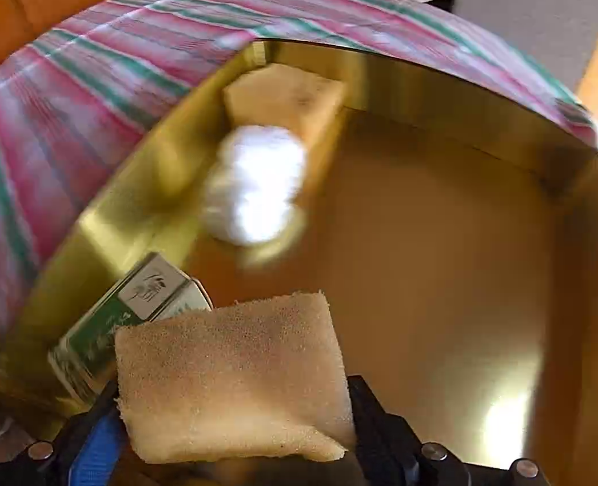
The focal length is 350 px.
(1) How much further from the lens than the point at <122, 441> is the point at <267, 80>?
Solution: 14.1 centimeters.
(2) Say the depth of the point at <282, 51>.
Solution: 23.4 centimeters.
(3) If you measured straight from the point at <122, 441> to the point at <282, 51> with a ruler, what would you get?
Solution: 25.6 centimeters.
(4) whats closer to the camera the point at <70, 126> or the point at <240, 284>
Solution: The point at <240, 284>.
(5) Range to the point at <19, 386>?
Solution: 10.0 centimeters.
(6) Is the point at <478, 167> less than 60 centimeters away from where the picture was taken?
Solution: Yep.
(7) distance from the point at <19, 386> to the point at <478, 167>?
Solution: 29.6 centimeters.
